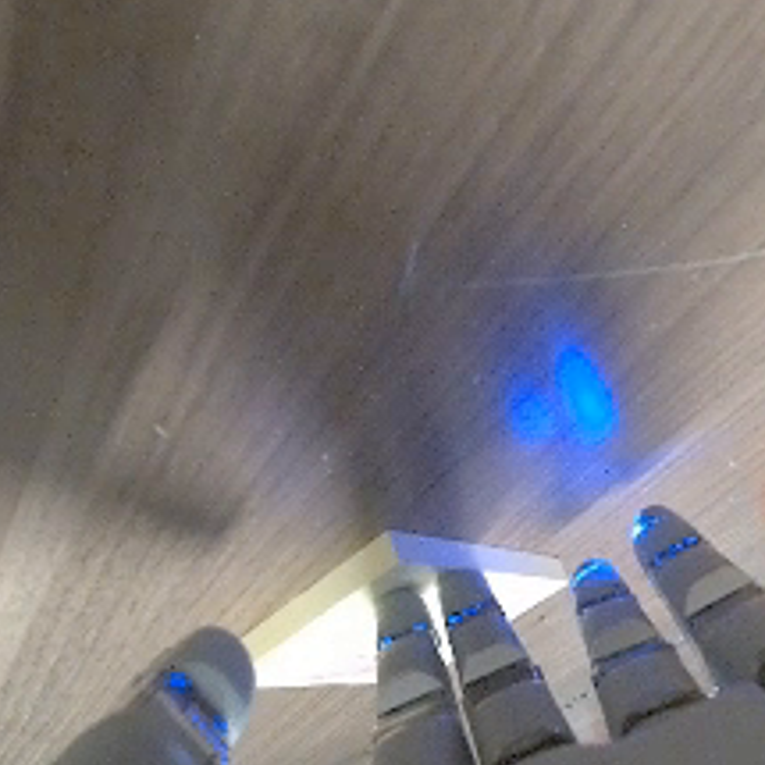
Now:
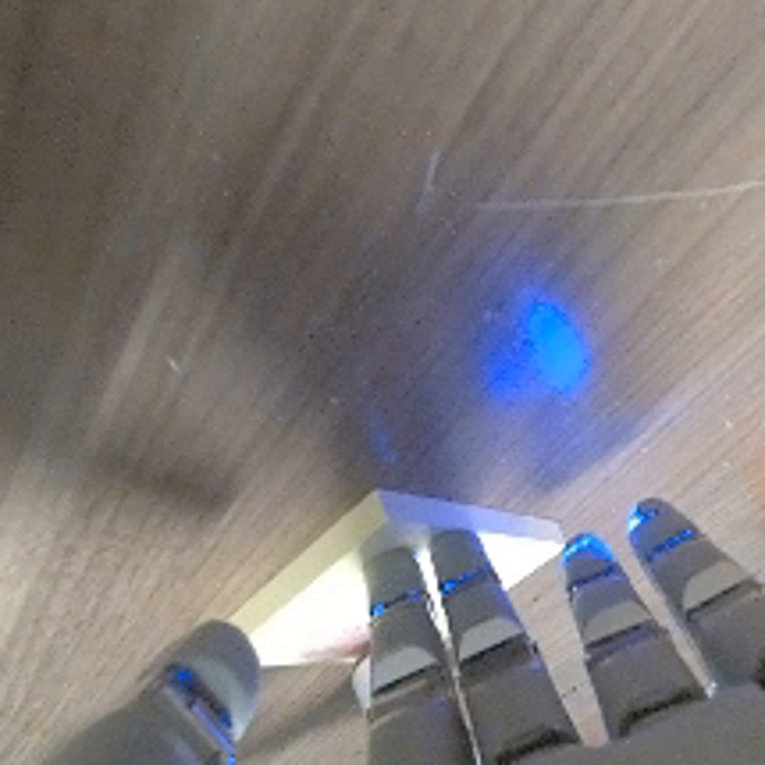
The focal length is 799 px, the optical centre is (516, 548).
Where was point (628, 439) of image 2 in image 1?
[628, 480]
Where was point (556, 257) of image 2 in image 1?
[545, 326]
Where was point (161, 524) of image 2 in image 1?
[158, 564]
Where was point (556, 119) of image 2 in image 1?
[538, 207]
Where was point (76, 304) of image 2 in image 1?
[61, 383]
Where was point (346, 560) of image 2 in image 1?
[355, 597]
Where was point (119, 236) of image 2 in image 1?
[100, 325]
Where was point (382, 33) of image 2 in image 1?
[355, 141]
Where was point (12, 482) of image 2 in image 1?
[10, 532]
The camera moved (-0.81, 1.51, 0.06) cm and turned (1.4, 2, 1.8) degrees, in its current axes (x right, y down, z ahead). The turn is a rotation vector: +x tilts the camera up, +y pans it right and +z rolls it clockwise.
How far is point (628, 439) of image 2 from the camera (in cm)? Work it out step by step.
Match in image 1: (628, 480)
Lens distortion: small, but non-square pixels can throw off triangulation
Estimated depth ≈ 21.9 cm
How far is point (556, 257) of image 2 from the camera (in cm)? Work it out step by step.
Match in image 1: (545, 326)
Lens distortion: small, but non-square pixels can throw off triangulation
Estimated depth ≈ 14.5 cm
